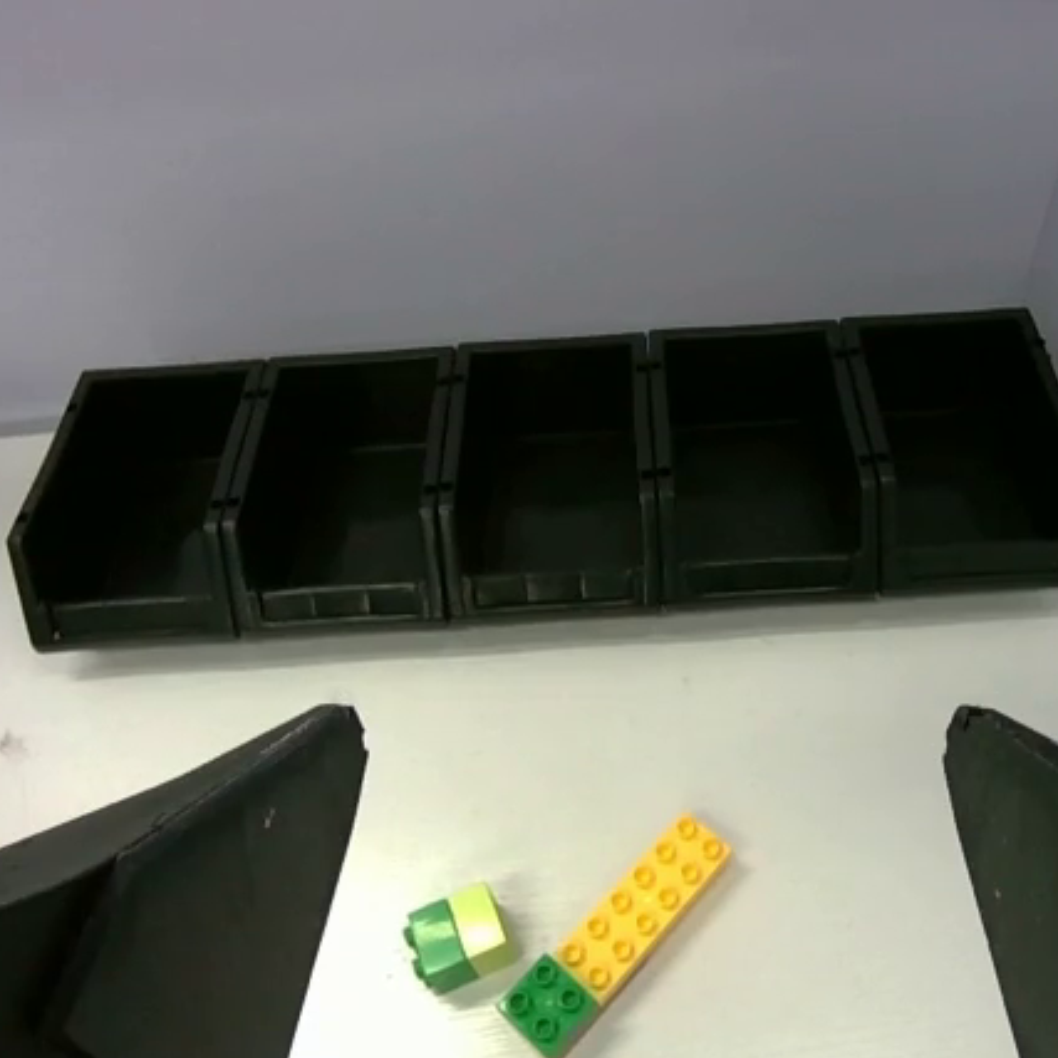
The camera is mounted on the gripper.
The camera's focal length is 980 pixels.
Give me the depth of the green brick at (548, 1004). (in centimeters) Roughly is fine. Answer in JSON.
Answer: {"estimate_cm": 42}
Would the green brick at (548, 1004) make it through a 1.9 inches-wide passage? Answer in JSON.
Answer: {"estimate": true}
